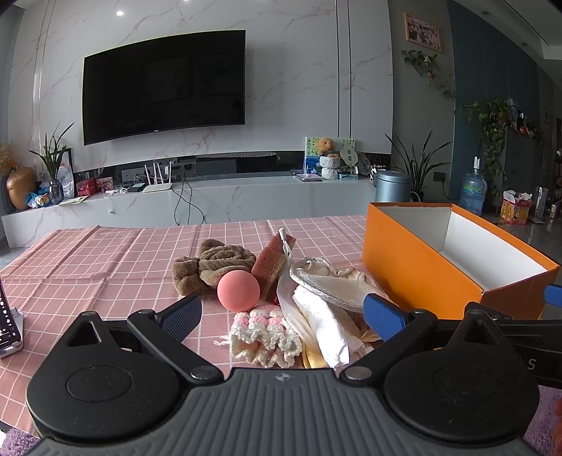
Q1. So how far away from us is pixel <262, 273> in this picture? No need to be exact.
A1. about 0.3 metres

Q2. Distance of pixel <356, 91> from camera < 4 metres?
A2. yes

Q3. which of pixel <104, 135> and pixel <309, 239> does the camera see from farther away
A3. pixel <104, 135>

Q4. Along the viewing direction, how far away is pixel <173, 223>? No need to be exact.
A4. about 1.6 metres

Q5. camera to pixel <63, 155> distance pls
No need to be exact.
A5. about 1.4 metres

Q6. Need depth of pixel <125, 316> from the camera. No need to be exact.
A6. about 0.3 metres

